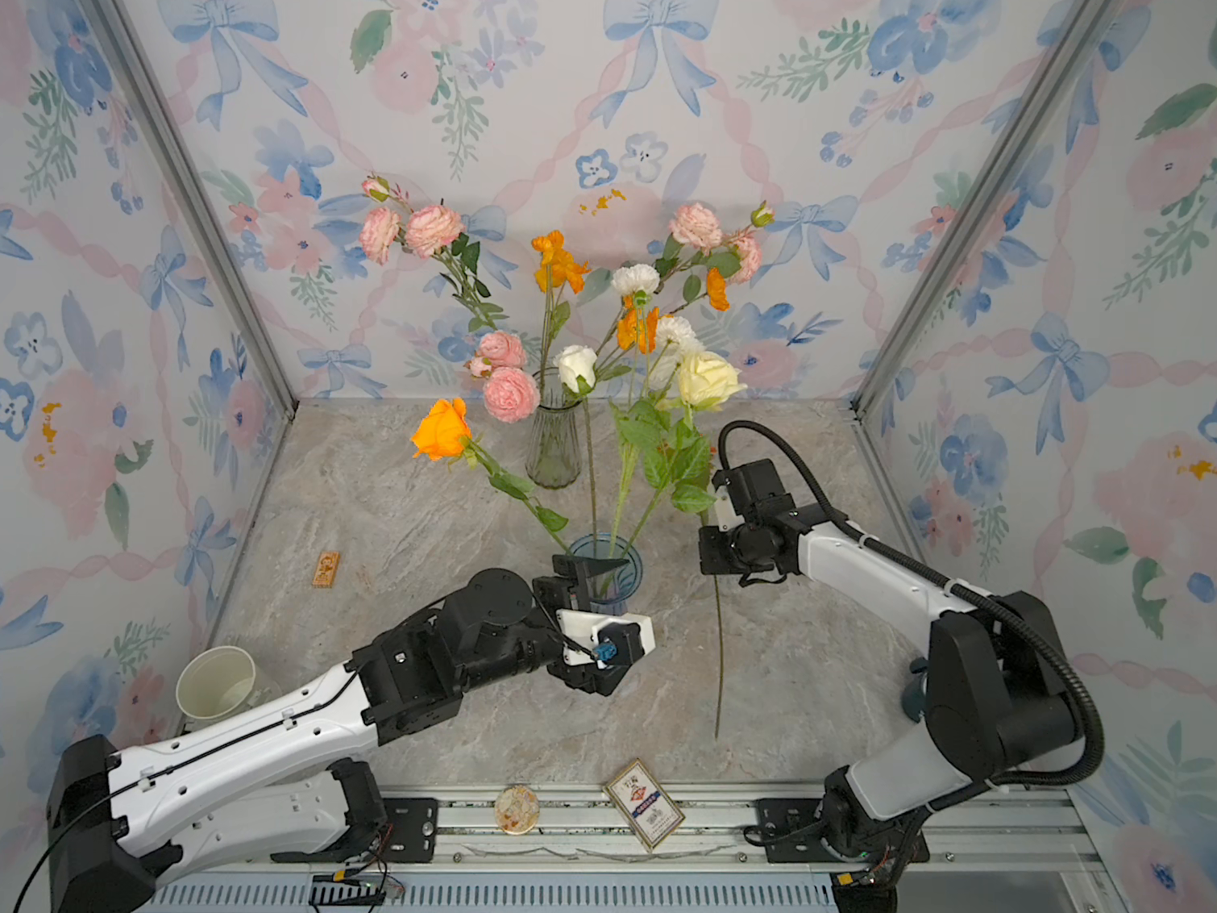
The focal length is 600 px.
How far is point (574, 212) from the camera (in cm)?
96.6
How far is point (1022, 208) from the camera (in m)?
0.868
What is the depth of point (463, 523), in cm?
105.3
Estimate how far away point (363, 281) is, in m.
1.054
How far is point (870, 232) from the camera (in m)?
0.986
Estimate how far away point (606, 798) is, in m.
0.784
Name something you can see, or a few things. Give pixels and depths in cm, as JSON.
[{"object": "white flower stem", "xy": [663, 341], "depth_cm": 76.9}, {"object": "clear grey glass vase", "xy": [553, 449], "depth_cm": 102.7}, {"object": "yellow poppy flower stem", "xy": [556, 269], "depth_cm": 86.3}, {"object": "pink carnation stem", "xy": [511, 393], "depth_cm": 77.6}, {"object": "framed card", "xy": [638, 794], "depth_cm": 77.2}, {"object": "small wooden block", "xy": [327, 563], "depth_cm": 98.8}]
